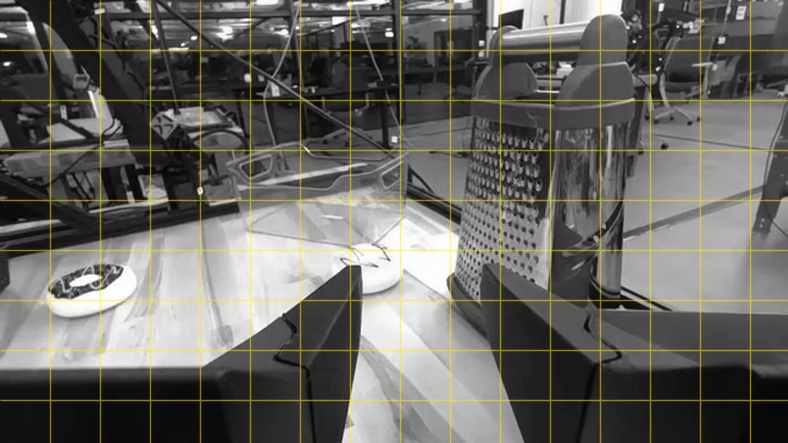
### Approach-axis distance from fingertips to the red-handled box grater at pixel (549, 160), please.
Looks like 0.176 m.

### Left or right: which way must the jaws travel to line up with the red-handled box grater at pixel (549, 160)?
Right, that's it.

